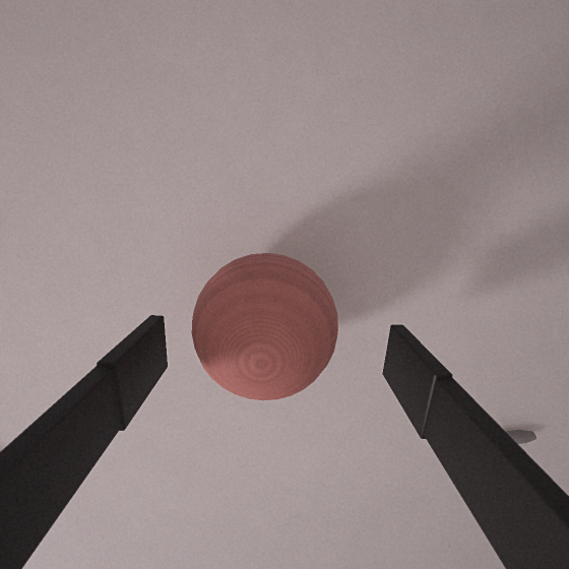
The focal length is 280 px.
The z-distance from the camera to the spot at (268, 231) is 0.152 meters.
The Euclidean distance from the ball near (264, 326) to the spot at (125, 264) measures 0.104 meters.
The camera is separated from the ball near (264, 326) by 0.099 meters.
Relative to the camera, the spot at (472, 294) sits at a depth of 0.162 meters.
